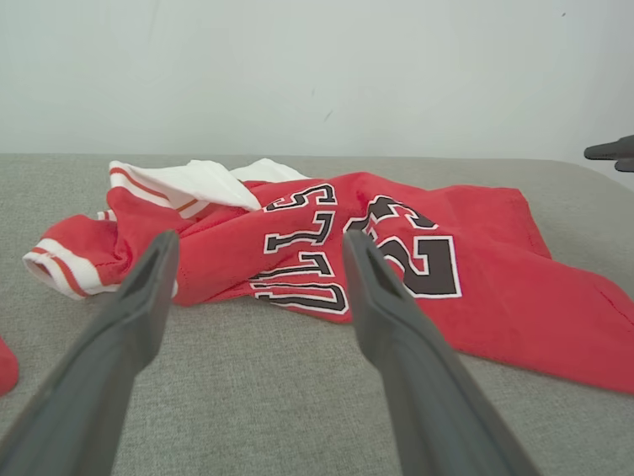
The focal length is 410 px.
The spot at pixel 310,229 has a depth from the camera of 28cm.
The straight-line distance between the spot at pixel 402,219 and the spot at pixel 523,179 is 32cm.
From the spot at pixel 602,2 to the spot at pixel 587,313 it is 67cm.
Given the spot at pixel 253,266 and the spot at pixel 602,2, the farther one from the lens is the spot at pixel 602,2.
